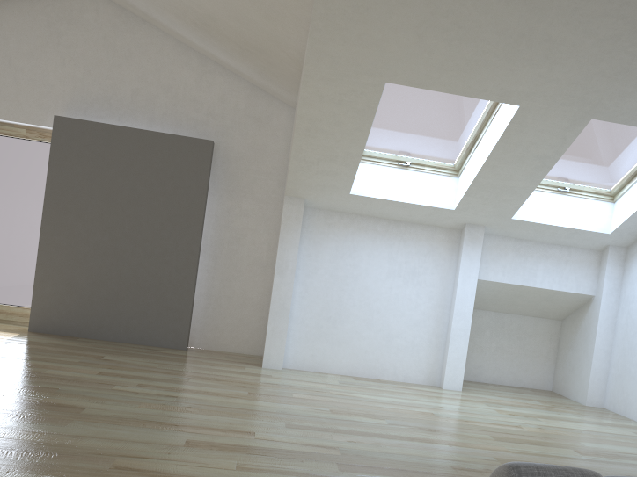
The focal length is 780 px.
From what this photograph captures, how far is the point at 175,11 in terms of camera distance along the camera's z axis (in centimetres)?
768

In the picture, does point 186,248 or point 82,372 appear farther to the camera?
point 186,248

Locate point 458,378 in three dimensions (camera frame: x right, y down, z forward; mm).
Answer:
(1438, 1433, 7851)

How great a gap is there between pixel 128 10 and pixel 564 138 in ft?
16.3

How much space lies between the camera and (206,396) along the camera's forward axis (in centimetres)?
570

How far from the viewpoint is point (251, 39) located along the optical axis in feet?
23.3

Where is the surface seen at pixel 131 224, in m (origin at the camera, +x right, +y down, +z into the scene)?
(-1.94, -0.13, 8.39)

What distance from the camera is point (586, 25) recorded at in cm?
511

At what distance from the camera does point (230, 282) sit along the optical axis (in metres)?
8.75

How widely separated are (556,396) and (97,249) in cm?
521

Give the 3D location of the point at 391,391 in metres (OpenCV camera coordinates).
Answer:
(0.68, 1.43, 7.19)

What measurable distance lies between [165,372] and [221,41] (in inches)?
127

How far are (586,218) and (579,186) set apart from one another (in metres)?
0.33

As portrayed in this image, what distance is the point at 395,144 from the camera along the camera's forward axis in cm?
745

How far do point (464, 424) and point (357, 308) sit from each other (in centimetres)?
237

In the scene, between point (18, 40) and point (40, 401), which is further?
point (18, 40)

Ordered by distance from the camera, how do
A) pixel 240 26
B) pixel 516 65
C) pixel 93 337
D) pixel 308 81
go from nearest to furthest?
pixel 516 65 → pixel 308 81 → pixel 240 26 → pixel 93 337

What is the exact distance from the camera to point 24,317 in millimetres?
8784

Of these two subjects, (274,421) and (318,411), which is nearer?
(274,421)

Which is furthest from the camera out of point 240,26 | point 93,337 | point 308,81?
point 93,337

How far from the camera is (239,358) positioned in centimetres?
823

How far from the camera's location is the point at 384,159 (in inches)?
301

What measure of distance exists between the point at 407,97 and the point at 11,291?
4.93 metres
